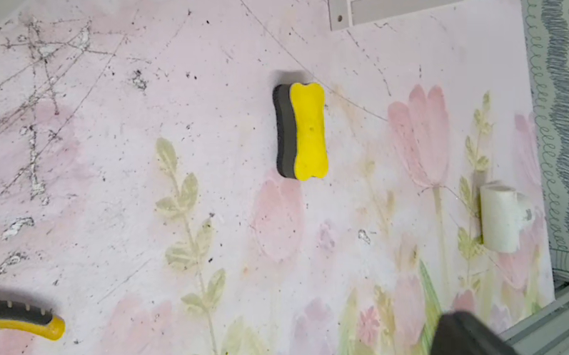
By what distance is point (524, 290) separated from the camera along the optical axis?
0.665 meters

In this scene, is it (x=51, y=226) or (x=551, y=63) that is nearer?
(x=51, y=226)

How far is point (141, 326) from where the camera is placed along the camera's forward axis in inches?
12.61

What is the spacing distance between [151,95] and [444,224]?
35.7cm

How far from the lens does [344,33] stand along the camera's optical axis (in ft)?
1.449

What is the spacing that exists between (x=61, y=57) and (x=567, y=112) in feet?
2.318

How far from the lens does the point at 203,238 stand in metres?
0.348

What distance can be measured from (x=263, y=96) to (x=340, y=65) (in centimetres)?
9.5

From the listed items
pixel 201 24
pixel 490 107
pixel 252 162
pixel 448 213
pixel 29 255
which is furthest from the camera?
pixel 490 107

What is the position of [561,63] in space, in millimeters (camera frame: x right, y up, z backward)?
(384, 160, -735)

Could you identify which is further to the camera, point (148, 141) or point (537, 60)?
point (537, 60)

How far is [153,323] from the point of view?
32.6cm

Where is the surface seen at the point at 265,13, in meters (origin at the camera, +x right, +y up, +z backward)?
(-0.016, 0.125, -0.377)

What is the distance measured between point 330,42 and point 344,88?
1.64 inches

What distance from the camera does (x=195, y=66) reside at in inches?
13.17

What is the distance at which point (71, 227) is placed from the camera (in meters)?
0.283

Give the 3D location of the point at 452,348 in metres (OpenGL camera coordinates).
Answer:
(0.030, -0.028, -0.105)

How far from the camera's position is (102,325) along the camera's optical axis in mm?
302

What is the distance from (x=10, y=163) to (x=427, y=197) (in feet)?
1.326

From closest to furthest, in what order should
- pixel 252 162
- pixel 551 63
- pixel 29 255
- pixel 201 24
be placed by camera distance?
1. pixel 29 255
2. pixel 201 24
3. pixel 252 162
4. pixel 551 63

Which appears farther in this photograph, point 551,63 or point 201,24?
point 551,63

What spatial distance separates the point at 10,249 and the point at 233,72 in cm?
18.8

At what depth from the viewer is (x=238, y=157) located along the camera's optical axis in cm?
36.5
